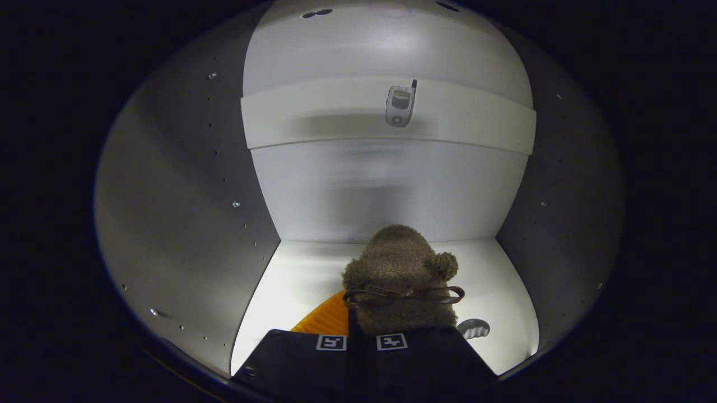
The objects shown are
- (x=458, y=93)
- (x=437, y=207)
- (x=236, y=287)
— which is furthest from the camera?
(x=437, y=207)

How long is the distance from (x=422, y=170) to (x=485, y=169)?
2.89 inches

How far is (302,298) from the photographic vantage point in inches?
6.12

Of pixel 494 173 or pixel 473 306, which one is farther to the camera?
pixel 494 173

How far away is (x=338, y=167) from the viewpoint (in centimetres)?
17.5

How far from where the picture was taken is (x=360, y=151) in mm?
164

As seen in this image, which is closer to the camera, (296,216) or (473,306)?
(473,306)

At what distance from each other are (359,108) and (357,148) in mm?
43

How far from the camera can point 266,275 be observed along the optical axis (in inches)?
7.05

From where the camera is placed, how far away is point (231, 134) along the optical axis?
13.4 centimetres

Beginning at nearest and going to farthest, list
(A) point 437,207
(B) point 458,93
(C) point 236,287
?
(B) point 458,93 < (C) point 236,287 < (A) point 437,207

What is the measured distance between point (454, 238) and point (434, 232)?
0.111 ft

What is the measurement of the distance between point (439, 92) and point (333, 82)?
0.304 ft

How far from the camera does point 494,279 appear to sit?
0.16 meters

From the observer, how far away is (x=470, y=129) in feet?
0.44

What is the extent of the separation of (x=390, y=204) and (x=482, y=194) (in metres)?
0.11

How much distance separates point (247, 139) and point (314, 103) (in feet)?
0.29

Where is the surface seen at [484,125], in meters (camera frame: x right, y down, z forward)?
(0.116, -0.091, 0.128)

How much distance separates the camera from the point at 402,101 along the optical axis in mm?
126

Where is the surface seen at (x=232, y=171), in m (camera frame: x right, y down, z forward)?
(-0.130, -0.043, 0.147)

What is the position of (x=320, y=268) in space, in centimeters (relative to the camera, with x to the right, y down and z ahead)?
(-4.7, 7.6, 19.2)

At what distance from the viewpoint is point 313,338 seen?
61 millimetres

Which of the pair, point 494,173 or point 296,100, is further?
point 494,173
